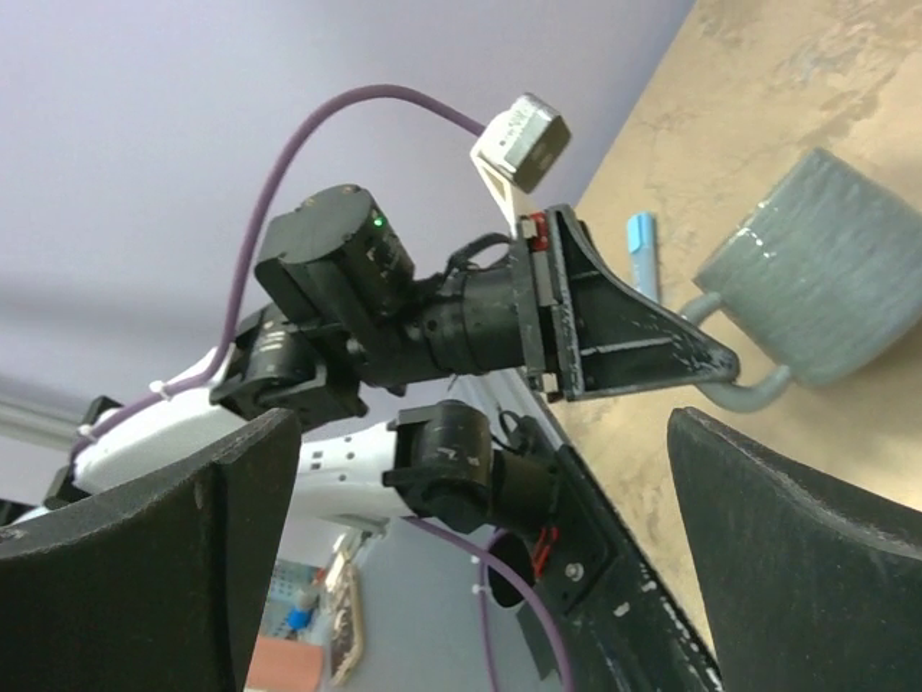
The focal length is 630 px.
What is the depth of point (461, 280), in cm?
34.2
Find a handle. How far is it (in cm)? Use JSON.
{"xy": [739, 397], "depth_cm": 32.1}
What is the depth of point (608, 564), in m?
0.461
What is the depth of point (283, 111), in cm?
62.2
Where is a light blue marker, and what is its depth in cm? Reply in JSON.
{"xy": [641, 224], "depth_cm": 56.3}
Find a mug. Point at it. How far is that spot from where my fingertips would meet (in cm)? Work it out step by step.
Where the fingertips would meet: pixel (483, 420), depth ≈ 15.0 cm
Mug: pixel (827, 274), depth ≈ 27.5 cm
Ahead = object depth - fingertip depth = 27.5 - 15.0 = 12.5 cm
Right of the fingertips ≈ 15.1 cm
Down from the fingertips ≈ -5.1 cm
Distance = sqrt(ahead^2 + right^2 + down^2) = sqrt(12.5^2 + 15.1^2 + (-5.1)^2) = 20.3 cm
